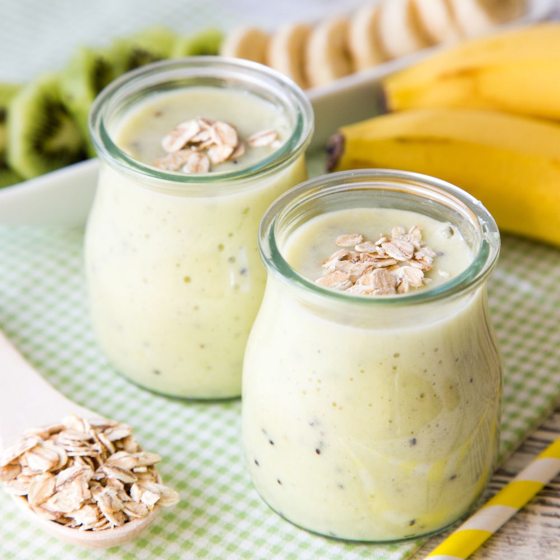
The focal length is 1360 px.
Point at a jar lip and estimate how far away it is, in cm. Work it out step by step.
Pixel: (363, 179)
Edge pixels: (260, 224), (499, 243)
Size in the image = √((499 − 260)² + (243 − 224)²) = 240 px
Physical size ≈ 5.9 cm
Distance from the camera = focal length × physical size ÷ size in the image = 1360 × 5.9 ÷ 240 = 33.4 cm
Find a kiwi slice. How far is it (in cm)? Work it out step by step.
Pixel: (85, 85)
Edge pixels: (88, 153), (91, 49)
Size in the image = √((91 − 88)² + (153 − 49)²) = 104 px
Physical size ≈ 3.7 cm
Distance from the camera = focal length × physical size ÷ size in the image = 1360 × 3.7 ÷ 104 = 48.4 cm
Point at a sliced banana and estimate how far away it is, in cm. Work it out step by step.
Pixel: (328, 52)
Edge pixels: (320, 85), (336, 17)
Size in the image = √((336 − 320)² + (85 − 17)²) = 70 px
Physical size ≈ 2.6 cm
Distance from the camera = focal length × physical size ÷ size in the image = 1360 × 2.6 ÷ 70 = 50.5 cm
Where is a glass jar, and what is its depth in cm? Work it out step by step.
Pixel: (374, 377)
Edge pixels: (363, 539), (382, 169)
Size in the image = √((382 − 363)² + (539 − 169)²) = 370 px
Physical size ≈ 9.2 cm
Distance from the camera = focal length × physical size ÷ size in the image = 1360 × 9.2 ÷ 370 = 33.8 cm
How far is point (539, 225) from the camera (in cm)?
44.7
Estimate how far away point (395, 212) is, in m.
0.352
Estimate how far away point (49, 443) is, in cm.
36.4
